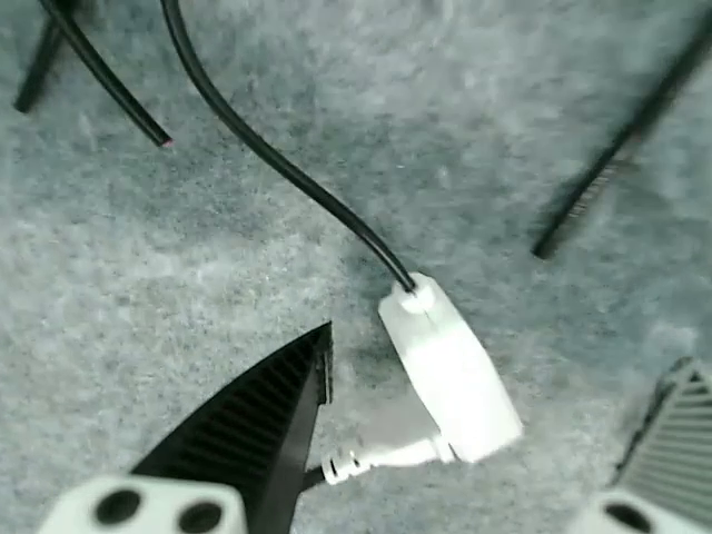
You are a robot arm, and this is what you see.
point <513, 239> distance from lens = 13.9 cm.
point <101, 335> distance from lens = 16.4 cm.
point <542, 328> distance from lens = 15.4 cm.
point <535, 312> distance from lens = 15.1 cm.
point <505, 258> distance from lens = 14.2 cm.
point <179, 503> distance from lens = 7.2 cm.
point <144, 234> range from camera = 14.4 cm.
